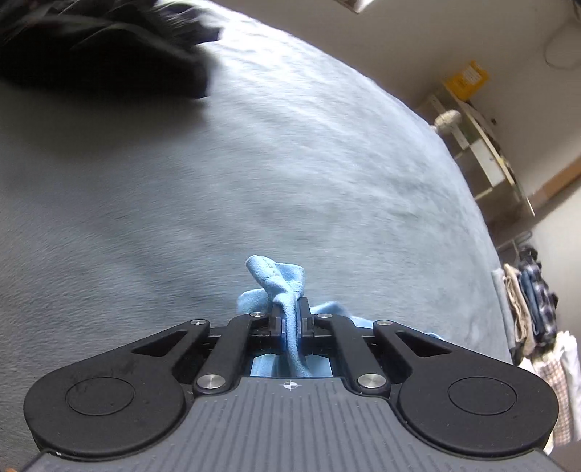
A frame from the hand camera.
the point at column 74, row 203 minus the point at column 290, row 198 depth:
-12.3cm
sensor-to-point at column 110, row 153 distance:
18.5cm
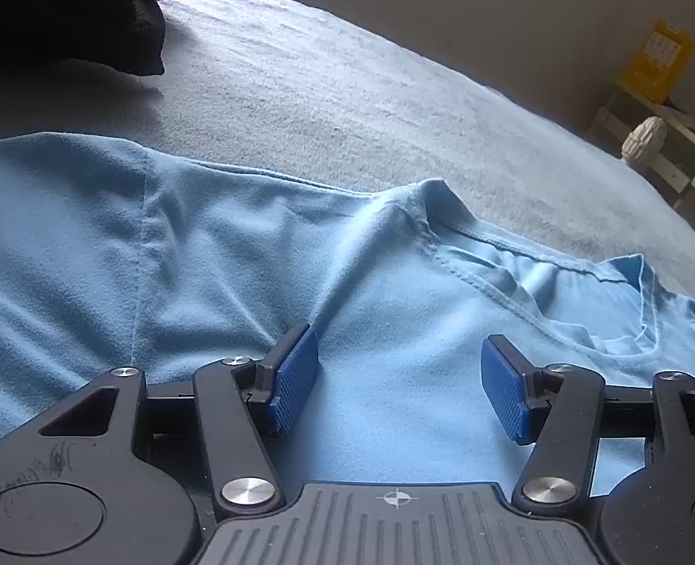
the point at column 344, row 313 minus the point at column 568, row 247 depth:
-16.4cm
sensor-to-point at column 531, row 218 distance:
34.0cm
